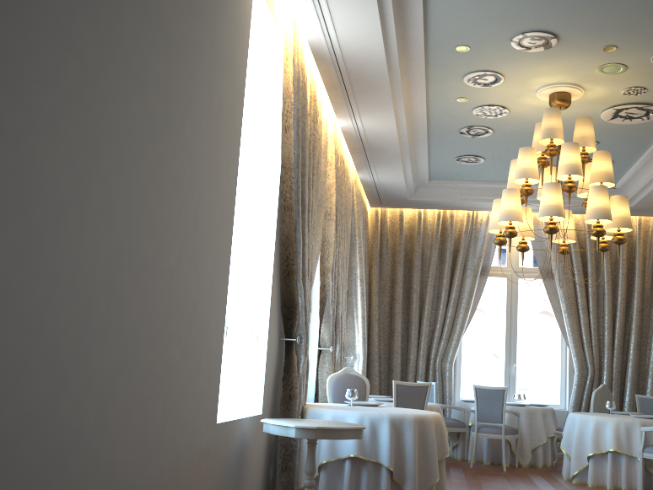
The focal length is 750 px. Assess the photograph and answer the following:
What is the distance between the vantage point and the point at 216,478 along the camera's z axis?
516 centimetres

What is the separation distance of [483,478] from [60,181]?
741 cm

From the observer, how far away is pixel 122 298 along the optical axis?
11.6 ft

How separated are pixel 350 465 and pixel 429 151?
5328mm

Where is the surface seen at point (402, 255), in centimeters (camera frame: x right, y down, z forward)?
(131, 19, 1292)

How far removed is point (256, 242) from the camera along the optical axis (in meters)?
6.72

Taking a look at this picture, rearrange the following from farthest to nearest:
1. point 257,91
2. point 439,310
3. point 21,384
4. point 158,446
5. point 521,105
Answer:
point 439,310
point 521,105
point 257,91
point 158,446
point 21,384

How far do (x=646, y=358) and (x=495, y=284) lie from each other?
724cm

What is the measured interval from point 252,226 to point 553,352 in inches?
553

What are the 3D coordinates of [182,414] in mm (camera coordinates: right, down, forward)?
(-848, 1001, 4423)

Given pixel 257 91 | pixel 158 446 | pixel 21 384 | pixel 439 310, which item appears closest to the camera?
pixel 21 384

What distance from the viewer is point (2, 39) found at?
8.24ft

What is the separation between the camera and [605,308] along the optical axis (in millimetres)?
12262

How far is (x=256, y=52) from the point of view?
7021 millimetres

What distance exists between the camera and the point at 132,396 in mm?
3676

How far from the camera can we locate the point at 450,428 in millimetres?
10788

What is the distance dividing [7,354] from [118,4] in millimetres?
1650

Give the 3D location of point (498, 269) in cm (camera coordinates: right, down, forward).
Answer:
(302, 43, 1311)

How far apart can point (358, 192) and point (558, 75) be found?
428cm

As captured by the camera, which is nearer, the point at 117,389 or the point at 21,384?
the point at 21,384

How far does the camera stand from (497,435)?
997 centimetres

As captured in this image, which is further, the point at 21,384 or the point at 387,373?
the point at 387,373

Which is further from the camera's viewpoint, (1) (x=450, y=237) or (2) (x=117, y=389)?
(1) (x=450, y=237)
